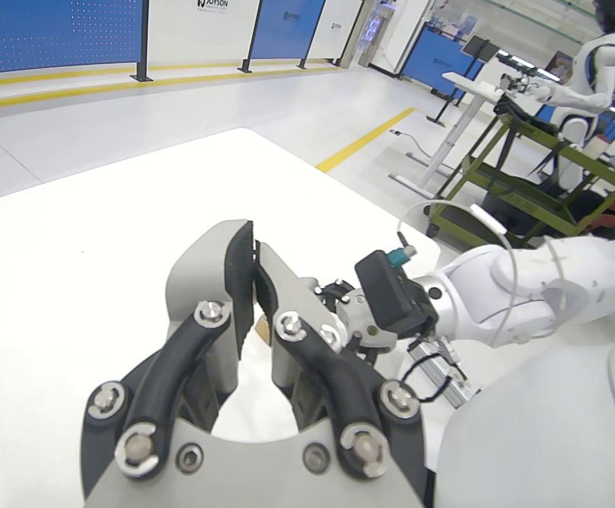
whats closer to the camera the surface at x=33, y=2 or the surface at x=371, y=169
the surface at x=33, y=2

The surface at x=549, y=478 is how far from the camera? Roughly is fine.
0.2 m

Which is more close to camera, the surface at x=149, y=257 or the surface at x=6, y=10?
the surface at x=149, y=257

How far from the surface at x=149, y=257 is the surface at x=6, y=10? Roughly is fine.
2.1 m

Distance from the surface at x=291, y=128 to the surface at x=106, y=187? Roughly is fine.
2.4 m

What's the camera depth reading for the surface at x=106, y=187? Roughly is fine.
0.5 m

